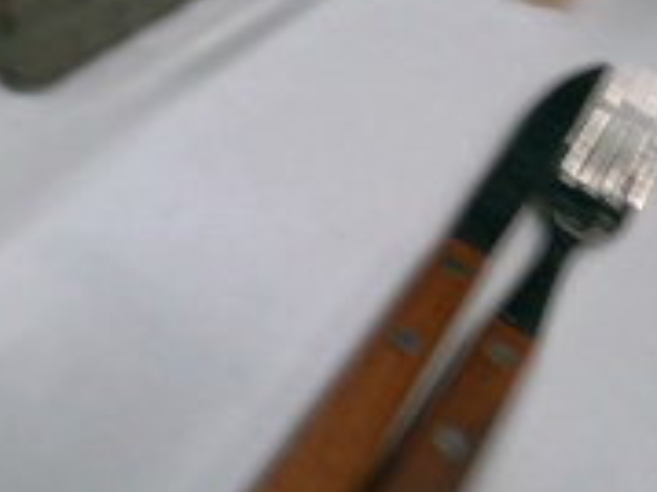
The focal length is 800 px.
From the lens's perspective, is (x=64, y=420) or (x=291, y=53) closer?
(x=64, y=420)

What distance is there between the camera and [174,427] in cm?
15.9

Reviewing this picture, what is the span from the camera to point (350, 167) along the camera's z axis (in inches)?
8.82

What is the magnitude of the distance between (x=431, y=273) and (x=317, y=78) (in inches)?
3.42

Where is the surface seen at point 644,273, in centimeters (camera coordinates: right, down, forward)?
(8.0, 0.8, 21.7)

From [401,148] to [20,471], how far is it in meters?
0.14

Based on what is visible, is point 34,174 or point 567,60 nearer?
point 34,174

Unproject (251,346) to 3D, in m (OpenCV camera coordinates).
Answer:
(-0.018, 0.023, 0.177)

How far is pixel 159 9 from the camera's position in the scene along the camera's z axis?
0.25 meters

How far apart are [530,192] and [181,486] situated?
125 millimetres

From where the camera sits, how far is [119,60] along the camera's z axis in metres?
0.24

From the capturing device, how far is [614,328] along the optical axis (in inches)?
7.95

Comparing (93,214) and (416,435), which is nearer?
(416,435)

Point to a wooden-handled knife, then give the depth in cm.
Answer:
(427, 354), 17.4 cm

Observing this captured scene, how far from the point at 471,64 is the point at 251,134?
0.08 meters

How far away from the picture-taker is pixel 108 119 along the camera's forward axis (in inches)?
8.60

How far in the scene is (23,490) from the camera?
0.14 meters

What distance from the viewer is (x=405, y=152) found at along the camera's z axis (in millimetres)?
233
